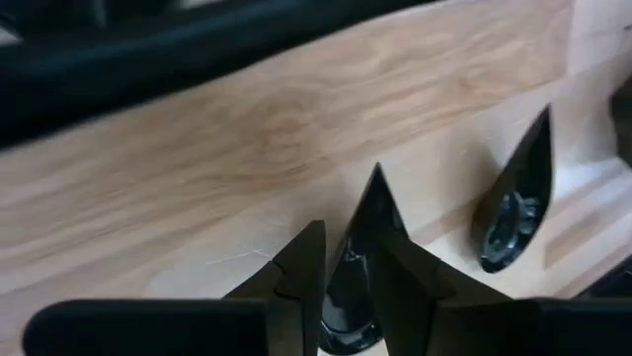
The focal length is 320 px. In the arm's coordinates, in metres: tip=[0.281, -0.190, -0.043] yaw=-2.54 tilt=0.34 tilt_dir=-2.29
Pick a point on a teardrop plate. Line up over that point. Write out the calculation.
Teardrop plate: pixel (357, 259)
Where the gripper would land: (330, 220)
Gap right in the image ~ 0.011 m
Gap up in the image ~ -0.018 m
Image right, in the arm's axes = (cos(yaw), sin(yaw)) = (cos(-2.54), sin(-2.54)) = (-0.824, -0.566)
Image up, in the arm's axes = (-sin(yaw), cos(yaw)) = (0.566, -0.824)
Move = gap right * image right + gap up * image up = 0.011 * (-0.824, -0.566) + (-0.018) * (0.566, -0.824) = (-0.019, 0.009) m
Goal = tip + move = (0.281, -0.190) + (-0.019, 0.009) = (0.262, -0.181) m
Distance to move = sqrt((-0.019)**2 + 0.009**2) = 0.021 m
Lined up already (within 0.02 m)? 0.021 >= 0.02, so no
